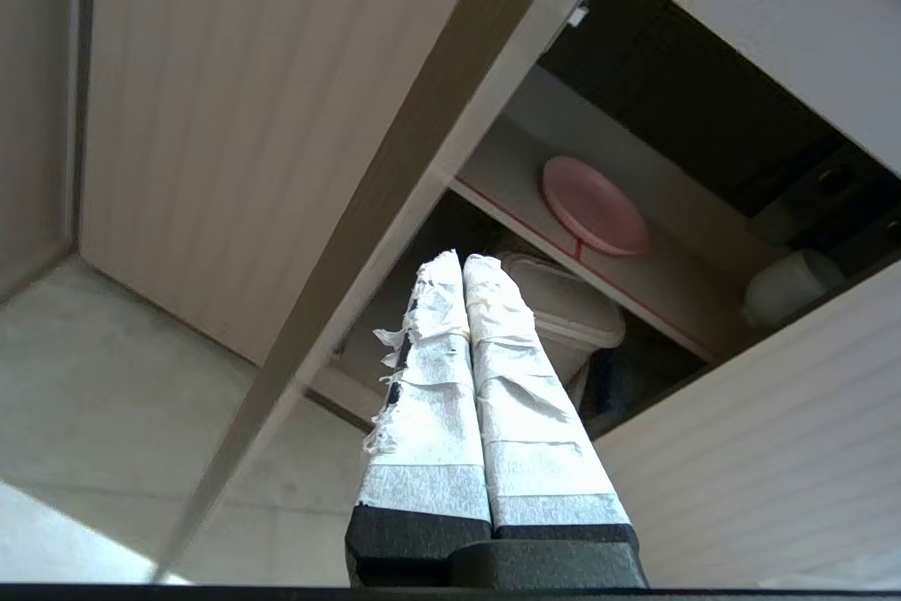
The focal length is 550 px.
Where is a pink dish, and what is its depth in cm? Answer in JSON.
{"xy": [591, 207], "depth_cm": 85.2}
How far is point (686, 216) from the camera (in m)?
0.947
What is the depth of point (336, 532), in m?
0.882
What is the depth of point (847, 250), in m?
0.886
